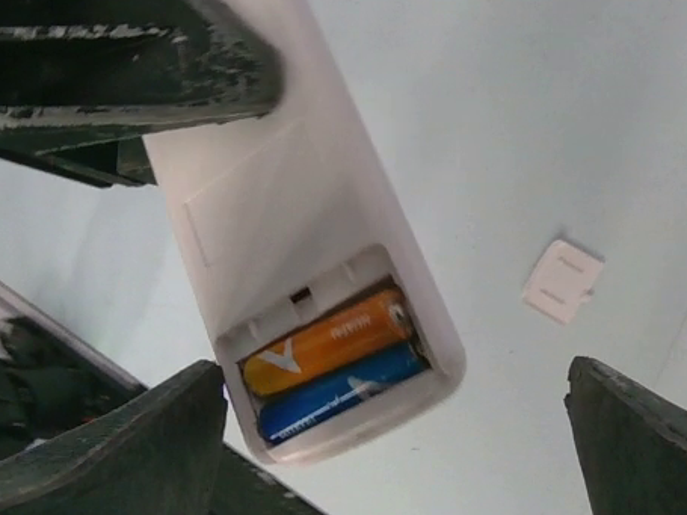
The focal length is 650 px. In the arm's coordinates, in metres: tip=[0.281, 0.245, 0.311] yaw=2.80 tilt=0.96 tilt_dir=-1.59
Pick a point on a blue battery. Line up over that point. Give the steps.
Blue battery: pixel (341, 396)
Going straight down, the gripper lands at: (398, 368)
Gap right in the picture ≈ -0.005 m
Gap up in the picture ≈ -0.004 m
Picture right, in the arm's axes = (cos(yaw), sin(yaw)) = (cos(2.80), sin(2.80)) = (-0.942, 0.335)
Picture up, in the arm's axes = (-sin(yaw), cos(yaw)) = (-0.335, -0.942)
Move = gap right × picture right + gap up × picture up = -0.005 × (-0.942, 0.335) + (-0.004) × (-0.335, -0.942) = (0.006, 0.002) m
Target = tip + move = (0.281, 0.245) + (0.006, 0.002) = (0.287, 0.247) m
Distance to move = √(0.006² + 0.002²) = 0.006 m
Already lined up (within 0.02 m)? 0.006 < 0.02, so yes
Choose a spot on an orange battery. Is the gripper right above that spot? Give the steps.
Orange battery: pixel (329, 342)
Going straight down, the gripper lands at: (398, 368)
Gap right in the picture ≈ -0.008 m
Gap up in the picture ≈ 0.008 m
Picture right, in the arm's axes = (cos(yaw), sin(yaw)) = (cos(2.80), sin(2.80)) = (-0.942, 0.335)
Picture up, in the arm's axes = (-sin(yaw), cos(yaw)) = (-0.335, -0.942)
Move = gap right × picture right + gap up × picture up = -0.008 × (-0.942, 0.335) + 0.008 × (-0.335, -0.942) = (0.005, -0.010) m
Target = tip + move = (0.281, 0.245) + (0.005, -0.010) = (0.286, 0.235) m
Distance to move = √(0.005² + (-0.010)²) = 0.011 m
Lined up (within 0.02 m)? 0.011 < 0.02, so yes
